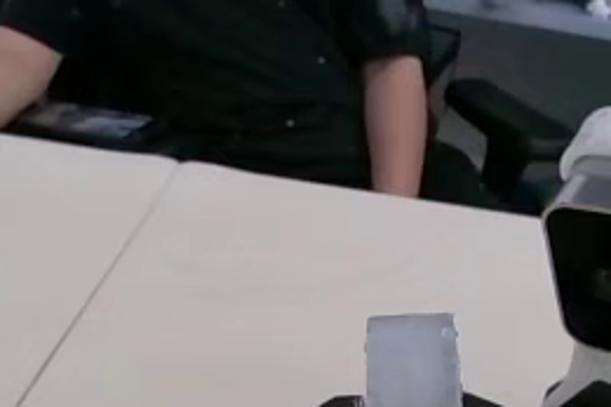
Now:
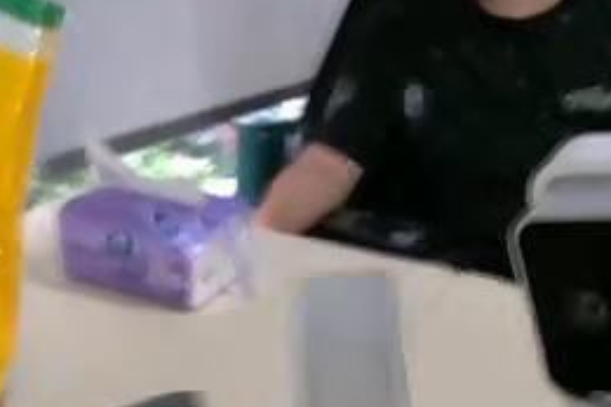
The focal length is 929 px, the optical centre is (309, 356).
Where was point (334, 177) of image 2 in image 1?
[28, 65]
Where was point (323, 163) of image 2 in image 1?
[12, 50]
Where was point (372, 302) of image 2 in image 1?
moved
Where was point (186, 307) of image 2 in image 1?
out of view
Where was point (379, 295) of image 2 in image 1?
moved
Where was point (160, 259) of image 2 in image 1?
out of view
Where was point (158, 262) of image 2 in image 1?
out of view
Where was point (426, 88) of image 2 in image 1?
out of view
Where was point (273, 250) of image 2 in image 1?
out of view
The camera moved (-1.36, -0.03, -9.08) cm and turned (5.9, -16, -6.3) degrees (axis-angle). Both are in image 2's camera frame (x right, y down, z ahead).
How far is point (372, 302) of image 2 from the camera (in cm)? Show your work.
Same point in image 1: it moved, so can't triangulate
Depth ≈ 11.0 cm
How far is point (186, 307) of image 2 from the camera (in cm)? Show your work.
Same point in image 1: out of view, so can't triangulate
Depth ≈ 64.6 cm
